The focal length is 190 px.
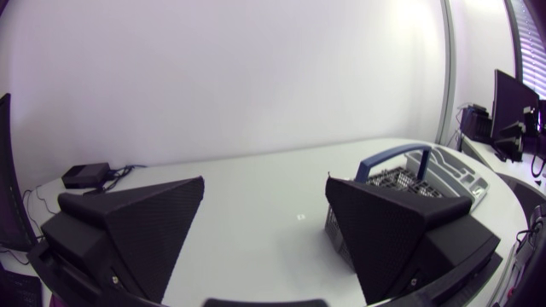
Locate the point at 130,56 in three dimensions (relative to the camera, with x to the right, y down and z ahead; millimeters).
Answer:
(-486, -298, 527)

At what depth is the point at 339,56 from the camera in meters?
0.711

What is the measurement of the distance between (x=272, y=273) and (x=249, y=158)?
48.6 cm

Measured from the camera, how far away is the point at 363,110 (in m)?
0.833

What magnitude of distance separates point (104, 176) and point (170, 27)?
60.7 cm

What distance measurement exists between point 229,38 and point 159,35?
0.257 meters

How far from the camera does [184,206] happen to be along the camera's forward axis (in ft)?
0.250

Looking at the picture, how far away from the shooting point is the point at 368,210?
0.219 ft

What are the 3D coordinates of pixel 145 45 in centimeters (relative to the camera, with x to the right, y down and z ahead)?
(-42.1, -33.0, 52.9)

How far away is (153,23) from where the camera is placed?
506mm

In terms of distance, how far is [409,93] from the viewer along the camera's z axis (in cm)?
87.4

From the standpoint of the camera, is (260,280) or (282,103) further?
(282,103)

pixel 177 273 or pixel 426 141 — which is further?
pixel 426 141

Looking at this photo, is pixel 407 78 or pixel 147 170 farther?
pixel 407 78

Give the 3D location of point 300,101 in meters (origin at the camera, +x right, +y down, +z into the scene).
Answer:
(0.141, -0.147, 0.745)

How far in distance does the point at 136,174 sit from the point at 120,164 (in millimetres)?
127

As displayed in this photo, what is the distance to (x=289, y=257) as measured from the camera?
12.91 inches

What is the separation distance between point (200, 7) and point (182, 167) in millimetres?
593

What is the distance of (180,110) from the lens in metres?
0.649

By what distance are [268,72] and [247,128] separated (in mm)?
225

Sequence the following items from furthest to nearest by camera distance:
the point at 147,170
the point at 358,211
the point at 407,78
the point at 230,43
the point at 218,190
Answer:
1. the point at 407,78
2. the point at 147,170
3. the point at 230,43
4. the point at 218,190
5. the point at 358,211

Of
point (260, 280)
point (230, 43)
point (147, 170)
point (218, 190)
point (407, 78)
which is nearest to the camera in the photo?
point (260, 280)

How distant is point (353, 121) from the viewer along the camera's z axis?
0.839 m
